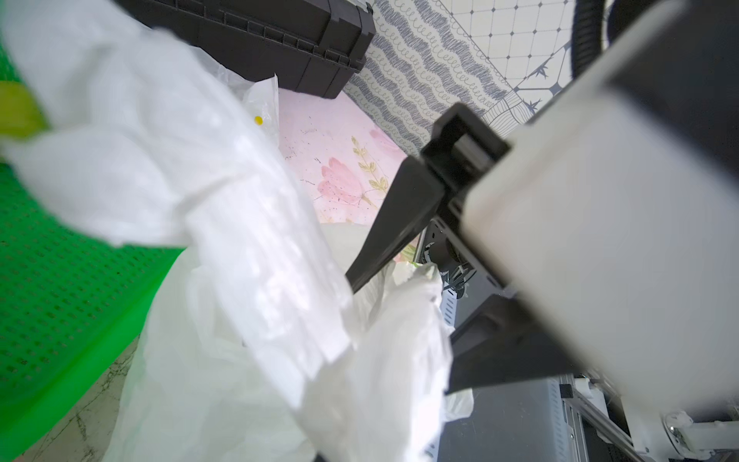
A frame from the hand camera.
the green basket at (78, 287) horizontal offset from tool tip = 28 cm to the left
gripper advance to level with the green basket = 14 cm
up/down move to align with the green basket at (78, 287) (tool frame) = 8 cm down
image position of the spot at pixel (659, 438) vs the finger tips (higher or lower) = lower
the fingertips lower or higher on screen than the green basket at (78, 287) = lower
